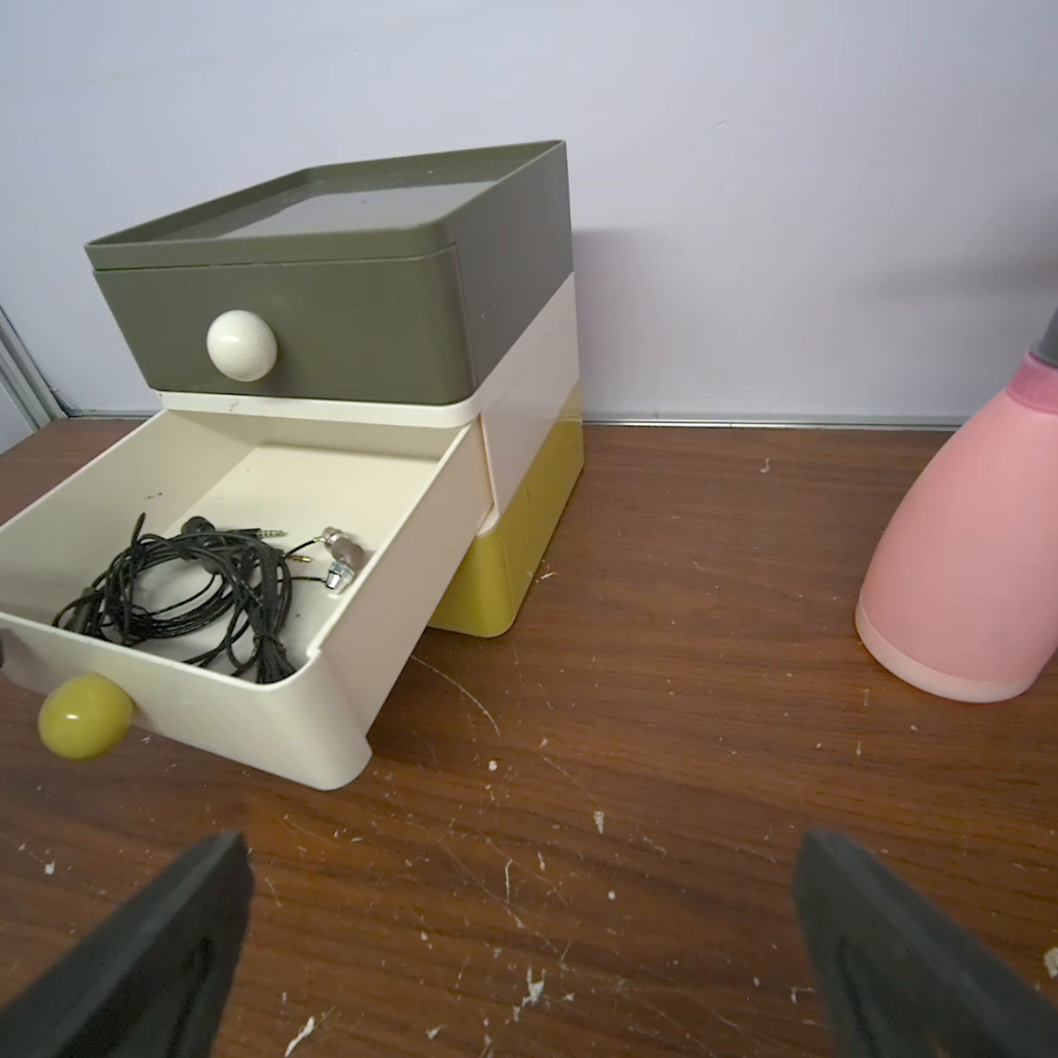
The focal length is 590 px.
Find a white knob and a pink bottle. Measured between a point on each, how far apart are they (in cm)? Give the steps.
White knob: at (238, 336), depth ≈ 26.5 cm
Pink bottle: at (973, 589), depth ≈ 26.3 cm
Gap across the image ≈ 34.3 cm
Depth gap = 26.5 - 26.3 = 0.2 cm
Total distance = √(gap across the image² + depth gap²) = √(34.3² + 0.2²) = 34.3 cm
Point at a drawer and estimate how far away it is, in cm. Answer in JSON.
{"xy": [391, 482], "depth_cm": 34.6}
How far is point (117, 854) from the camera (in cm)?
29.6
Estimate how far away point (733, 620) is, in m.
0.352
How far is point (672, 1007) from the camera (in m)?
0.217
